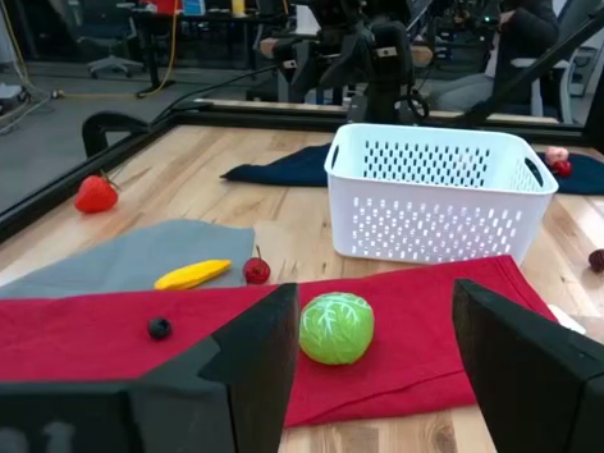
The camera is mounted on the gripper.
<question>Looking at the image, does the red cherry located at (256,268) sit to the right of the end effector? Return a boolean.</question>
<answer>false</answer>
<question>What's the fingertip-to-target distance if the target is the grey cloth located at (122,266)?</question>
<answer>about 30.5 cm</answer>
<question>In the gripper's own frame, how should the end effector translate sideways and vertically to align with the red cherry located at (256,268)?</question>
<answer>7.7 cm left, 9.6 cm down</answer>
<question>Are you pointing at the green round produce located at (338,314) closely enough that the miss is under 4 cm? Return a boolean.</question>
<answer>false</answer>
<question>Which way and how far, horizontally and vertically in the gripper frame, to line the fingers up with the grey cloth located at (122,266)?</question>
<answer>19.1 cm left, 9.5 cm down</answer>
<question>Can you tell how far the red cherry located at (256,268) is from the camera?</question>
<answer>about 34.8 cm</answer>
